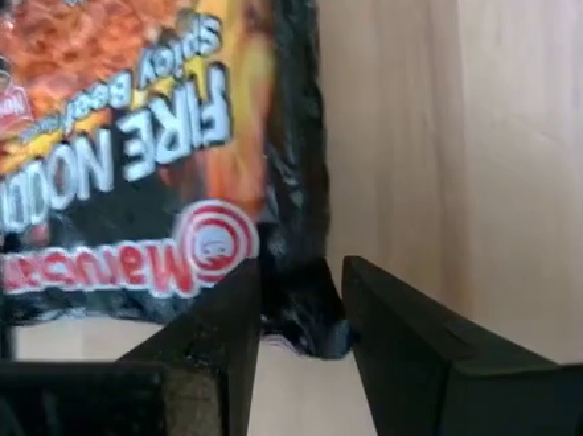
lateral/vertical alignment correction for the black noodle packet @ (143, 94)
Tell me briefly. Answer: 41 millimeters left and 42 millimeters up, then it's aligned.
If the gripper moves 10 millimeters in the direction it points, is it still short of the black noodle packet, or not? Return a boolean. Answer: true
